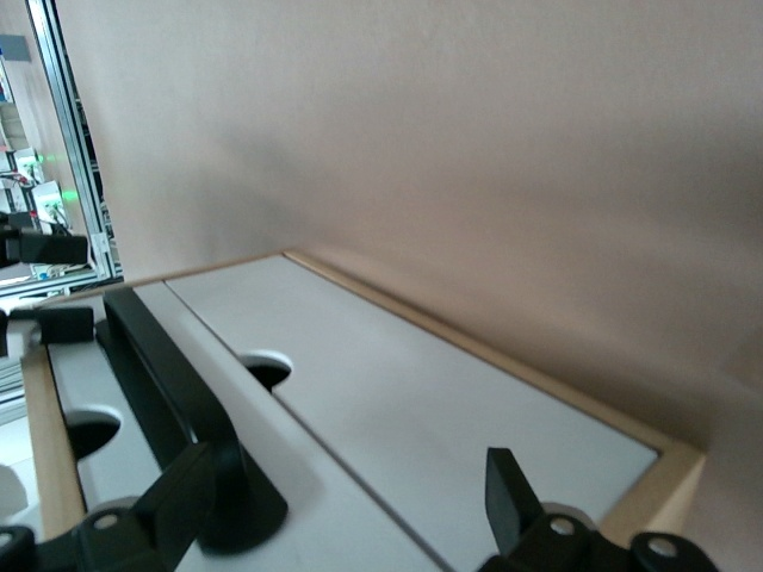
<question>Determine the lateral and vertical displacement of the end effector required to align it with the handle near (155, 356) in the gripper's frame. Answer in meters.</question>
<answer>Move the gripper 0.10 meters left and 0.02 meters up.</answer>
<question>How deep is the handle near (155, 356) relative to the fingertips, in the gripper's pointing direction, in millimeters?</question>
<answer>Something like 58 millimeters.</answer>
